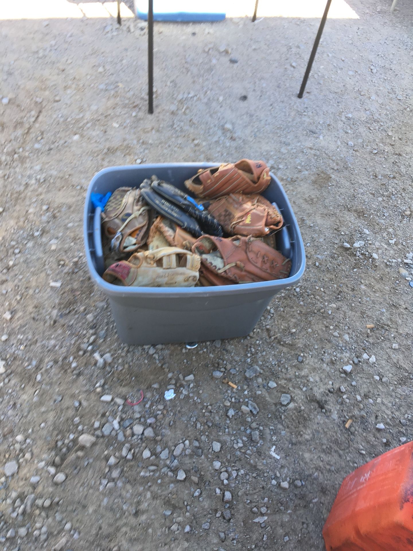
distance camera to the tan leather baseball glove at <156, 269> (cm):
126.8
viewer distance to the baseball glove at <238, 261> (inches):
53.3
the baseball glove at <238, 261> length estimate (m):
0.266
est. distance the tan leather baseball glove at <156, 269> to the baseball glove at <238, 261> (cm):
22.8
